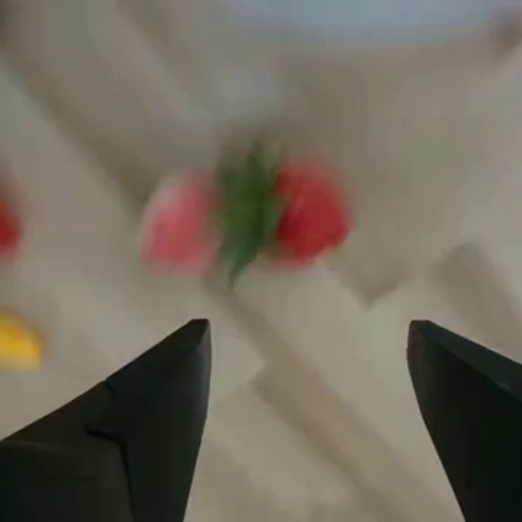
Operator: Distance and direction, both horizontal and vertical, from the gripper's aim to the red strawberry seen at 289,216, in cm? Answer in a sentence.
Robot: Go 0.7 cm left and 1.7 cm up.
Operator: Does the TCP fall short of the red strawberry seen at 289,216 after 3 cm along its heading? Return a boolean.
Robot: True
